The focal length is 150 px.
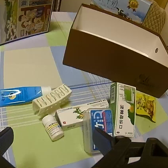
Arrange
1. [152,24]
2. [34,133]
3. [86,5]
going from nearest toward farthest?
[34,133]
[86,5]
[152,24]

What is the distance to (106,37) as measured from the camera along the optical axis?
1.983 ft

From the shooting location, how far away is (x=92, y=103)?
0.33 m

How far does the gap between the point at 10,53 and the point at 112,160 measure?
417 millimetres

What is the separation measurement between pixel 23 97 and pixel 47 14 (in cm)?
30.4

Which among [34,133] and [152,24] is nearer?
[34,133]

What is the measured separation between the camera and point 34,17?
422mm

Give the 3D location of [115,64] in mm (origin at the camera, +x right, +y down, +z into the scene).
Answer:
(87, -54, 396)

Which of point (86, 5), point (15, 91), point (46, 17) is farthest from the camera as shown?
point (86, 5)

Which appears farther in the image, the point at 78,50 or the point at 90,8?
the point at 90,8

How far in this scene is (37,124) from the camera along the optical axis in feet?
0.94

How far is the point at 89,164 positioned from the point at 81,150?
32mm

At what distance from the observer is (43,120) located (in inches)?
10.89

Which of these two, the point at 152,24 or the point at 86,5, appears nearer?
the point at 86,5

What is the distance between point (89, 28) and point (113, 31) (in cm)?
10.2

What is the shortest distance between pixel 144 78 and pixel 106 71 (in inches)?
4.58

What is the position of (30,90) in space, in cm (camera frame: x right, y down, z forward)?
(-11.9, 1.3, 31.8)

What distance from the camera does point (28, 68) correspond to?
14.83 inches

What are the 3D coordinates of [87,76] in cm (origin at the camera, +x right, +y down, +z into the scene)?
(1.0, -2.1, 42.3)

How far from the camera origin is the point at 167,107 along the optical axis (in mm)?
448

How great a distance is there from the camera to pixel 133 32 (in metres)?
0.56

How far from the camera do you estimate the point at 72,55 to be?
39.6cm

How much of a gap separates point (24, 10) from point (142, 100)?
0.43m
